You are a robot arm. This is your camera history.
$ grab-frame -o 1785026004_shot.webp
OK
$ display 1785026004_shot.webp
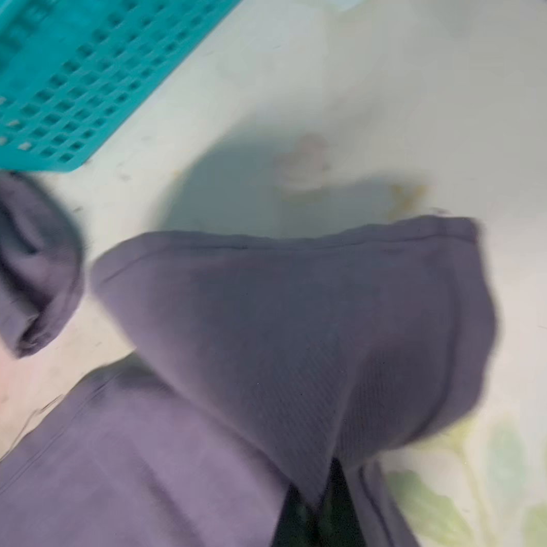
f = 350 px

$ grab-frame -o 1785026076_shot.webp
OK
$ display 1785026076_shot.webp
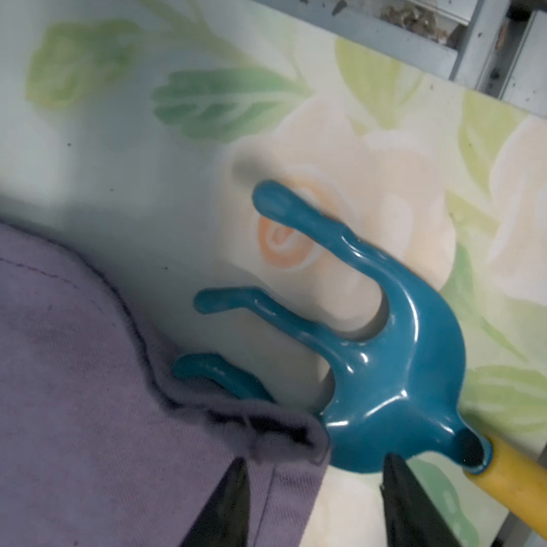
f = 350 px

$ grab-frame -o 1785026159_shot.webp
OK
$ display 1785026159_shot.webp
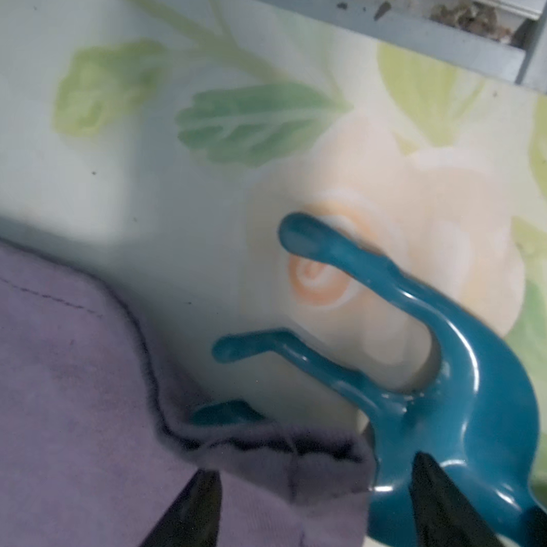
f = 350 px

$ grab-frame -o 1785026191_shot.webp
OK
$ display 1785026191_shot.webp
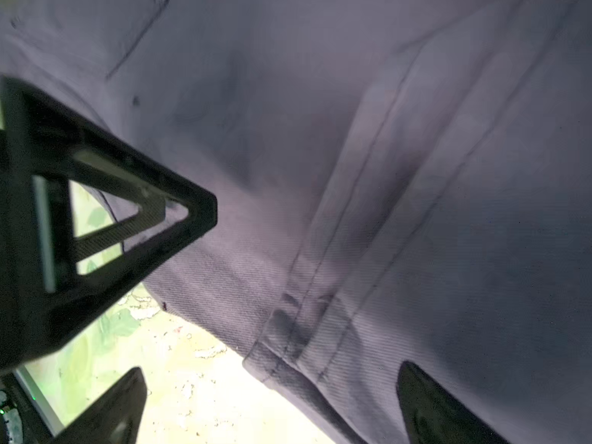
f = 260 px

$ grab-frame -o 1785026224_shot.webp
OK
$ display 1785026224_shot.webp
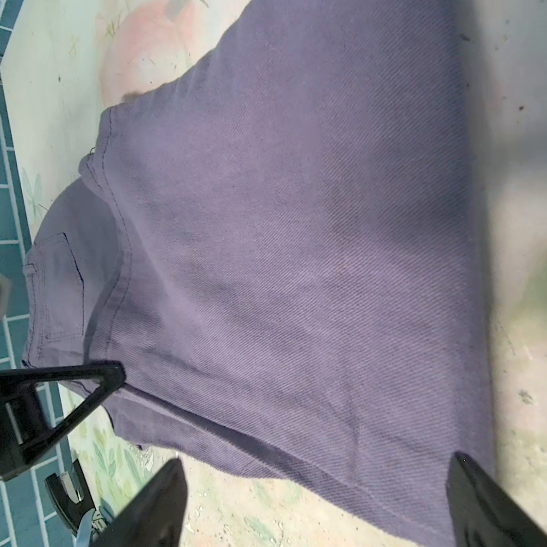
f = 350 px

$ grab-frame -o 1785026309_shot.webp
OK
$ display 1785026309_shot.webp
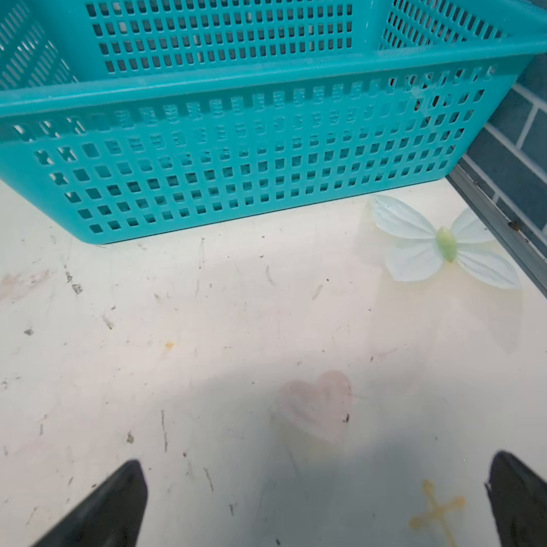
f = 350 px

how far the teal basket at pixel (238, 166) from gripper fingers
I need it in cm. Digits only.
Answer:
16.4
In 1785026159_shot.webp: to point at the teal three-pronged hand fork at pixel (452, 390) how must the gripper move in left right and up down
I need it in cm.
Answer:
4.2 right and 1.3 up
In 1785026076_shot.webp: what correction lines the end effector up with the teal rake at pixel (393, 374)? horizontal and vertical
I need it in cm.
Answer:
3.0 right and 0.3 up
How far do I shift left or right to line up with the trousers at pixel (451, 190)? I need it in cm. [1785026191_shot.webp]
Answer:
8.5 right
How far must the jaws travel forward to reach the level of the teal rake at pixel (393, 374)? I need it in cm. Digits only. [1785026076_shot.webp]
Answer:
3.2
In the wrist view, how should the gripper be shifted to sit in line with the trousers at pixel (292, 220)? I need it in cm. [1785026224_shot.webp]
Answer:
0.7 left and 3.2 up
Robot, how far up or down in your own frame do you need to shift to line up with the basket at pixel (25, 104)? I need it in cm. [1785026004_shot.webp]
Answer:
7.9 up
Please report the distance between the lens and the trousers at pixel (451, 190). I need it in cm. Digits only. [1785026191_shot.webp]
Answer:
11.8
